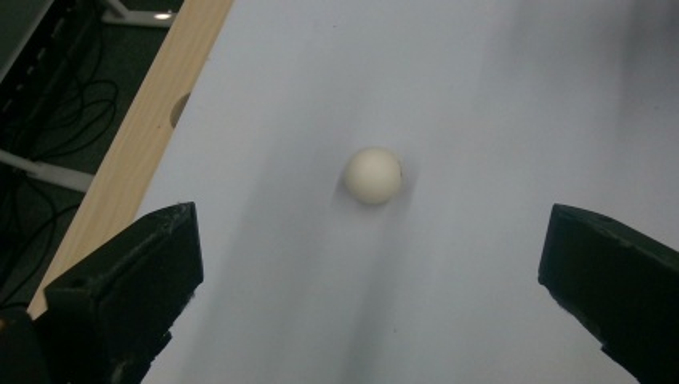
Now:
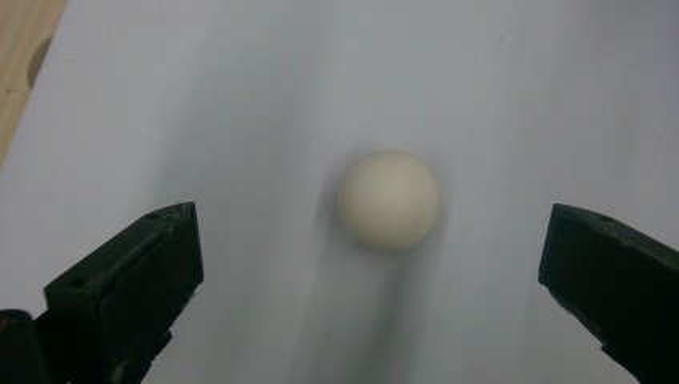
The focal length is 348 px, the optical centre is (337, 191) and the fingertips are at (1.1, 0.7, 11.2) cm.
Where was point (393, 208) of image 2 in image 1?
[366, 181]
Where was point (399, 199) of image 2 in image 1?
[372, 175]
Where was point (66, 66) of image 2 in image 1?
[197, 111]
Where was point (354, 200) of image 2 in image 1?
[351, 178]
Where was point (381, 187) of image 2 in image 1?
[361, 169]
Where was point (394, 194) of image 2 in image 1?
[368, 172]
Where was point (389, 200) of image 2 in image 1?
[365, 176]
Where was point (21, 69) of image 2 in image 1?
[167, 113]
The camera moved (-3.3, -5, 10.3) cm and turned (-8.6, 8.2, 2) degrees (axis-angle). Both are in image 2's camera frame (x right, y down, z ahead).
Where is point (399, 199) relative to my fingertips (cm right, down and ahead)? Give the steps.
In image 1: (372, 175)
Lens distortion: small
Without the rotation = (372, 175) rotated by (8.6, -8.2, -2) degrees = (321, 122)
Parallax in x = 321 − 399 = -78 px
Pixels from centre = 321 − 337 = -16 px
Depth = (focal length × move right − pixels from centre × move ahead) ÷ parallax = (348 × (-3.3) − (-16) × 10.3) ÷ (-78) = (-1148.4 − (-164.8)) ÷ (-78) = -983.6 ÷ (-78) = 12.6 cm
Right of the camera = (x − centre x) × depth ÷ focal length = (399 − 337) × 12.6 ÷ 348 = 2.2 cm
Down from the camera = (y − centre y) × depth ÷ focal length = (199 − 191) × 12.6 ÷ 348 = 0.3 cm
Offset = (right, down, depth) − fingertips = (2.2, 0.3, 12.6) − (1.1, 0.7, 11.2) = (1.1, -0.4, 1.4) cm
Between the fingers? maybe
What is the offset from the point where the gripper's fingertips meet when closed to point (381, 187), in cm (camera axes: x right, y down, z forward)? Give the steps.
In image 1: (361, 169)
Lens distortion: small
Without the rotation = (361, 169) rotated by (8.6, -8.2, -2) degrees = (309, 116)
Parallax in x = 309 − 381 = -72 px
Pixels from centre = 309 − 337 = -28 px
Depth = (focal length × move right − pixels from centre × move ahead) ÷ parallax = (348 × (-3.3) − (-28) × 10.3) ÷ (-72) = (-1148.4 − (-288.4)) ÷ (-72) = -860 ÷ (-72) = 11.9 cm
Right of the camera = (x − centre x) × depth ÷ focal length = (381 − 337) × 11.9 ÷ 348 = 1.5 cm
Down from the camera = (y − centre y) × depth ÷ focal length = (187 − 191) × 11.9 ÷ 348 = -0.1 cm
Offset = (right, down, depth) − fingertips = (1.5, -0.1, 11.9) − (1.1, 0.7, 11.2) = (0.4, -0.8, 0.7) cm
Between the fingers? maybe
